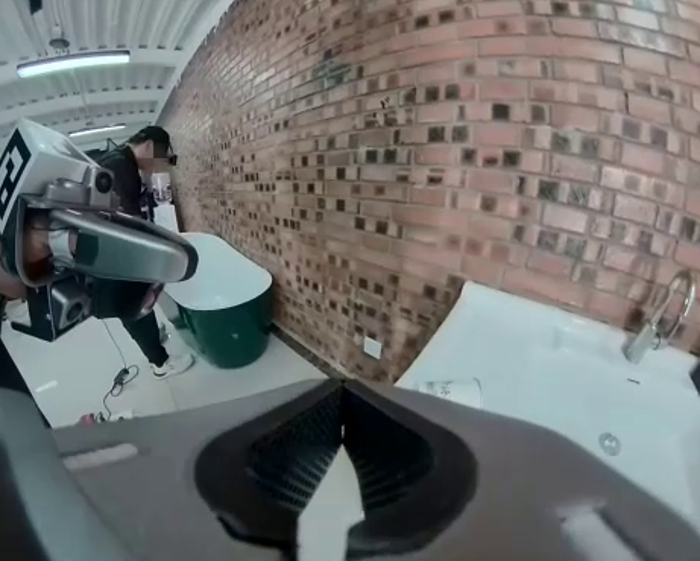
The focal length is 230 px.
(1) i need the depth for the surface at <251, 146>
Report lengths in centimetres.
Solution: 113.4 centimetres
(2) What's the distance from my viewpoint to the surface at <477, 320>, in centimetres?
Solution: 55.2 centimetres
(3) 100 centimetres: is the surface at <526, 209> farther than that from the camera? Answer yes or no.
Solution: No
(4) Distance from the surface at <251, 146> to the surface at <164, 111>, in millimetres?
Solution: 3185 millimetres
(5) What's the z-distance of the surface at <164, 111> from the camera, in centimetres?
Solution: 240.3 centimetres
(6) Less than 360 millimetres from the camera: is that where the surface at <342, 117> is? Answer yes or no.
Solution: No
